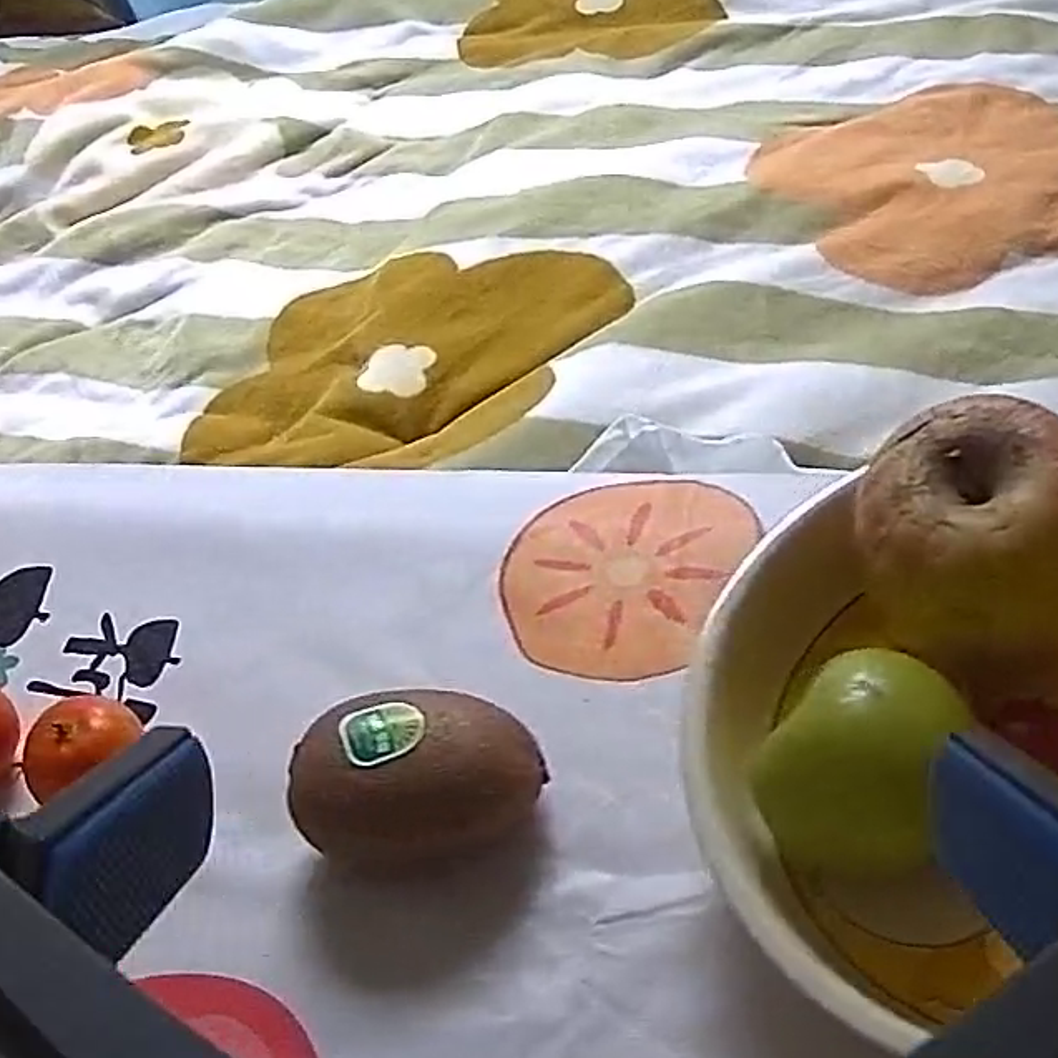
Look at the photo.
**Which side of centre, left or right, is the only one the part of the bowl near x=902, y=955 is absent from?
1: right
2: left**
2

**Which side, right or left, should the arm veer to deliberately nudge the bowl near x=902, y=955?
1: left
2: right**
2

